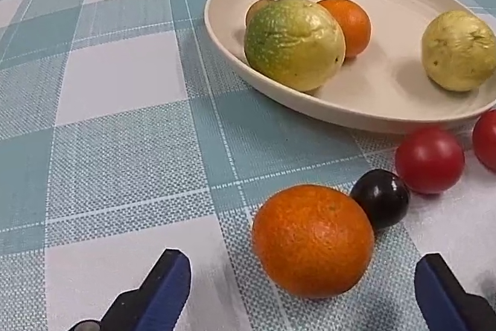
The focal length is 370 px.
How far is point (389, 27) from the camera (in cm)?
25.6
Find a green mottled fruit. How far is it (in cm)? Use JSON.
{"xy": [292, 41], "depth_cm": 16.4}
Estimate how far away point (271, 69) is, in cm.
17.2
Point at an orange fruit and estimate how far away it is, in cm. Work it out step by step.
Location: (312, 235)
Opposite edges: (287, 188), (340, 293)
Size in the image = √((340 - 287)² + (293 - 188)²) = 118 px
Actual size ≈ 3.8 cm
Distance = focal length × actual size / size in the image = 370 × 3.8 / 118 = 11.9 cm
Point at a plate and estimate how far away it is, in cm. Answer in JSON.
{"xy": [382, 90], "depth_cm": 20.5}
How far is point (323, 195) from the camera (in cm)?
11.9
